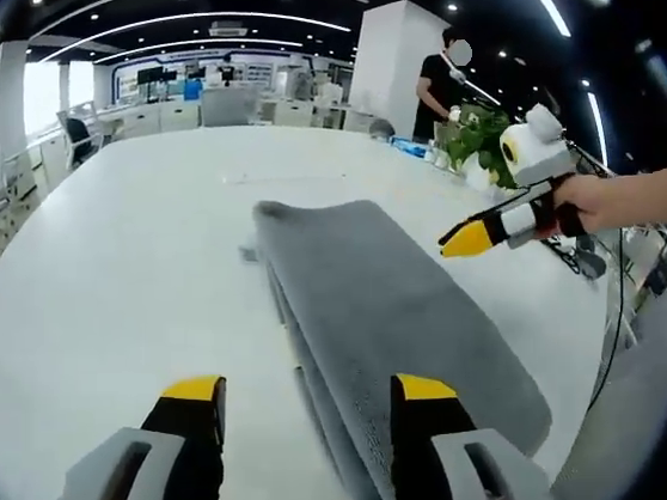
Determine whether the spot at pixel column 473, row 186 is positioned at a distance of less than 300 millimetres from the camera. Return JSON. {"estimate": false}
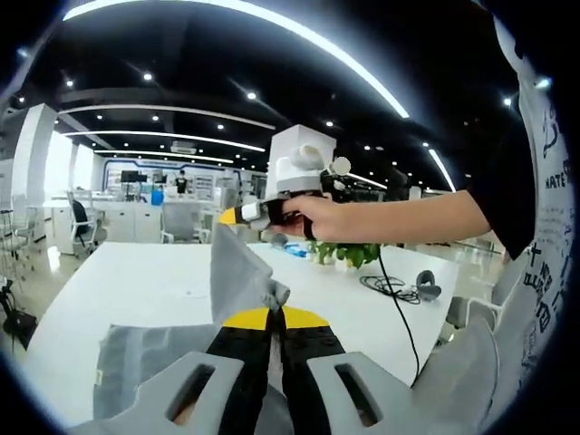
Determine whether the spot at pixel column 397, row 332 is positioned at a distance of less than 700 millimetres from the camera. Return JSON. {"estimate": true}
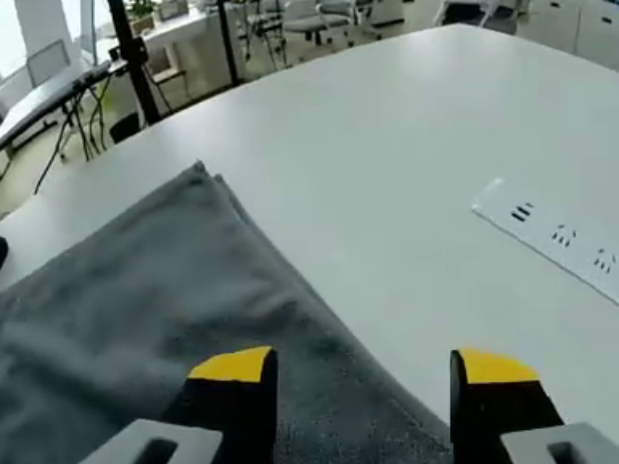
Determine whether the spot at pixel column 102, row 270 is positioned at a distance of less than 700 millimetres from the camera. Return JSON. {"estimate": true}
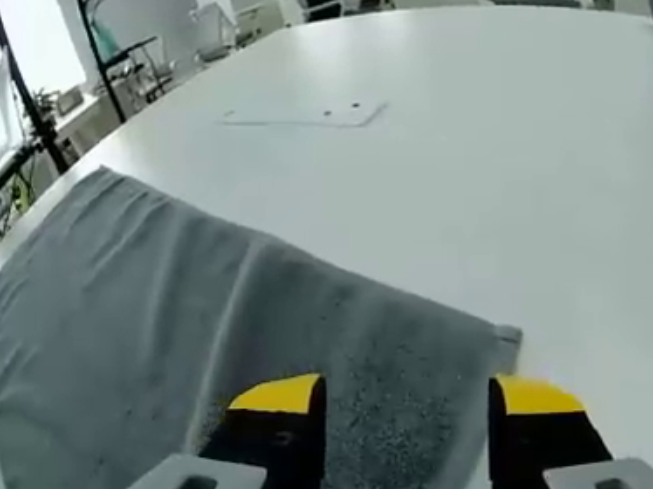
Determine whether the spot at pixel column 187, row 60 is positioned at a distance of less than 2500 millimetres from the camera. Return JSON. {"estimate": false}
